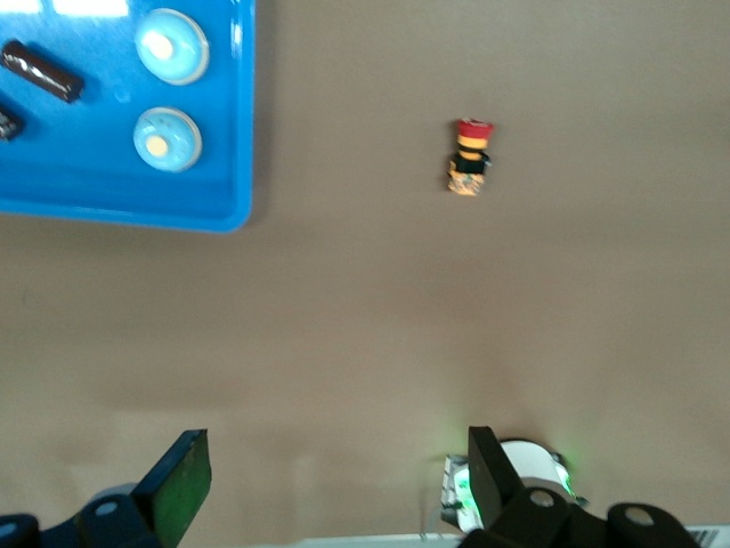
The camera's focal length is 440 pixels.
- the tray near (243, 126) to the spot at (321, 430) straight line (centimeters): 45.9
